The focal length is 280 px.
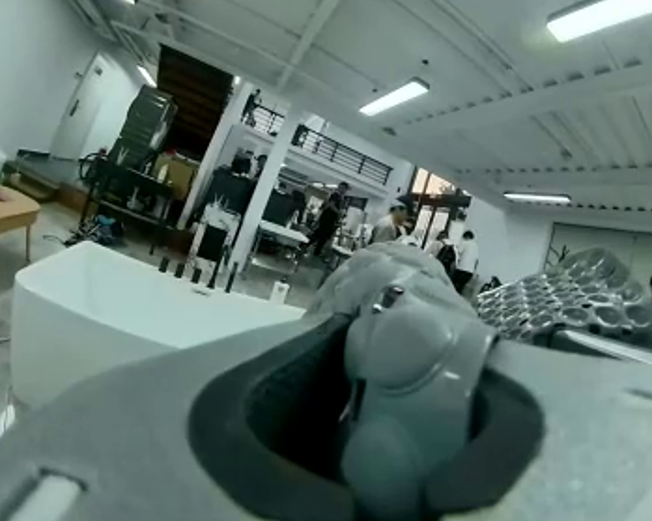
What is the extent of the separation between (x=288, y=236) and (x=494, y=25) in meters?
3.310

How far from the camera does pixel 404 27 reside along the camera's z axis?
159.8cm

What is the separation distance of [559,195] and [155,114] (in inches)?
229.21

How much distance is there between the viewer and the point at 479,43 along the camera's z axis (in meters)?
1.463

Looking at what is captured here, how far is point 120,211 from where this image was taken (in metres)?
3.075

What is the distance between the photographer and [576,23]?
724 millimetres

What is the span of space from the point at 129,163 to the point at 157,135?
575mm

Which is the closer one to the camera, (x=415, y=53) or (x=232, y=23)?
(x=415, y=53)

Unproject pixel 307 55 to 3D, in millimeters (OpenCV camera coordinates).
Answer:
(-256, -2192, 2516)

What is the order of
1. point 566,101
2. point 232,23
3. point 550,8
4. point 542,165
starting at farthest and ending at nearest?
point 542,165 → point 232,23 → point 566,101 → point 550,8

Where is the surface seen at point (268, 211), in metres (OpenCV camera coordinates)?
(-0.859, -0.689, 4.102)

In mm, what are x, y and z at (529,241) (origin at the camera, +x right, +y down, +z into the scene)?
(3716, -150, 4484)

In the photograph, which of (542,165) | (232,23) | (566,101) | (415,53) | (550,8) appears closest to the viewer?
(550,8)

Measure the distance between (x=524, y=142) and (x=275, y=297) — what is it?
10.397ft

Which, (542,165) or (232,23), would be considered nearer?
(232,23)

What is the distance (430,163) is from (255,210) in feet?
9.286

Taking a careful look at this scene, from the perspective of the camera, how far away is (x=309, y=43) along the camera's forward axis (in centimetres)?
210.4

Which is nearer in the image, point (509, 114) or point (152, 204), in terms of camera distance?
point (509, 114)

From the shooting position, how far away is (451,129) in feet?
9.280

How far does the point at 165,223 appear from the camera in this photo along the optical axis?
3462mm

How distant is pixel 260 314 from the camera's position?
1646mm

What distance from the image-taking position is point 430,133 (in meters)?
3.150

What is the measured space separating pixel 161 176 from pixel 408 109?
3.234 metres
